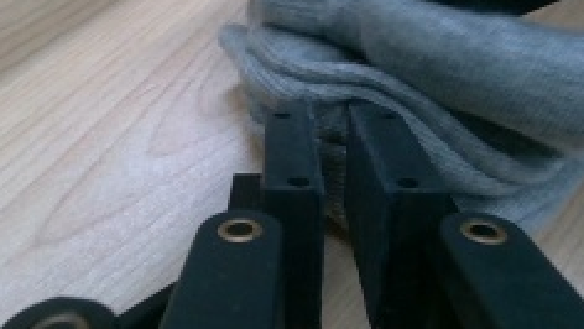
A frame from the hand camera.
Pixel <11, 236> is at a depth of 4.5 in.
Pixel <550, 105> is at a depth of 2.9 in.
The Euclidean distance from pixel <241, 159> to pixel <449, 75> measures 2.3 in.
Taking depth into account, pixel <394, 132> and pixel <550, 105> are 0.8 in apart.
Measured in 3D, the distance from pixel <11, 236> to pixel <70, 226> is 0.5 in.
